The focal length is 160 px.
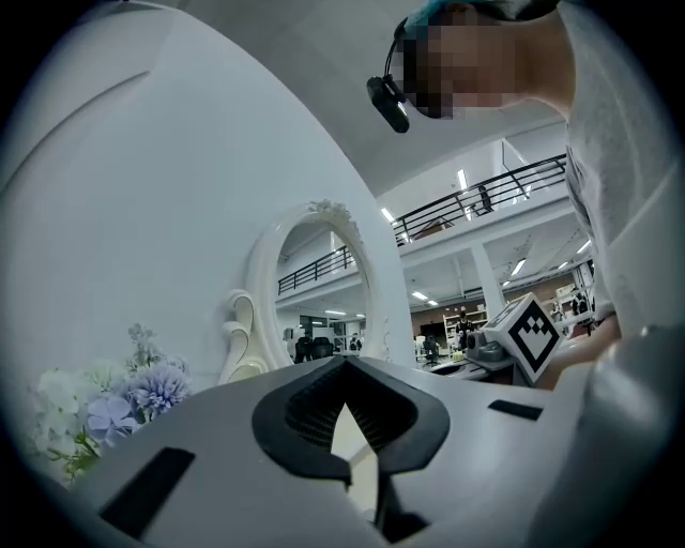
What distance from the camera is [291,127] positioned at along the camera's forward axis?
21.45 inches

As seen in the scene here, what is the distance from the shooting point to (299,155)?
540 mm

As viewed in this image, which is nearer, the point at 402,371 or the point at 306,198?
the point at 402,371

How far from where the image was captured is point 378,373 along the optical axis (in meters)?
0.08

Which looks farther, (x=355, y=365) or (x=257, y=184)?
(x=257, y=184)

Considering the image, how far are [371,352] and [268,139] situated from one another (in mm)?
861

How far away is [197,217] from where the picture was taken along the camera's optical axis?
25.1cm

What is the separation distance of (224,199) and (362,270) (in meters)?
0.58

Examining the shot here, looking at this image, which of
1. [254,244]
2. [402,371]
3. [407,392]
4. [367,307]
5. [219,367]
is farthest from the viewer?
[367,307]

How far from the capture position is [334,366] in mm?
92

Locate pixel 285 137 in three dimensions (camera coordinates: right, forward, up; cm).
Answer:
(-22.1, 50.0, 54.1)

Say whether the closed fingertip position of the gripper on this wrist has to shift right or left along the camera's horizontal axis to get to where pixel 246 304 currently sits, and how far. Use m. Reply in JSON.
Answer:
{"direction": "left", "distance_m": 0.193}

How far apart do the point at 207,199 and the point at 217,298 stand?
21.5 centimetres

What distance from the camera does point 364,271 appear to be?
2.370 feet

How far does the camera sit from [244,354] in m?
0.26

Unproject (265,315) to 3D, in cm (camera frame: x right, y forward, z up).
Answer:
(-15.6, 31.1, -8.4)

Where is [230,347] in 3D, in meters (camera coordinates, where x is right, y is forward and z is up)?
(-0.207, 0.251, -0.136)

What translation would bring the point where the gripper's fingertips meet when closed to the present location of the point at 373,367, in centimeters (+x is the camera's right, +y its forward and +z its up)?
(1.1, -2.1, -0.3)

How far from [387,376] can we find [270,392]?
2.33 inches

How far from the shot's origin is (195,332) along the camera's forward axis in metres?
0.21

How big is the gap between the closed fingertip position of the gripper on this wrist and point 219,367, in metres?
0.28

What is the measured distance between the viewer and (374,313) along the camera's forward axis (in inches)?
26.02

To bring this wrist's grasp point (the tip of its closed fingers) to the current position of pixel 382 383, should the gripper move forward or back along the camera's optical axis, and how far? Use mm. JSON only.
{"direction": "back", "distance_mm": 42}

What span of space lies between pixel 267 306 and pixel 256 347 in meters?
0.09

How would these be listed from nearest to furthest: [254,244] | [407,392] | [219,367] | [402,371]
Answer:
[407,392] → [402,371] → [219,367] → [254,244]

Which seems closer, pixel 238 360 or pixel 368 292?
pixel 238 360
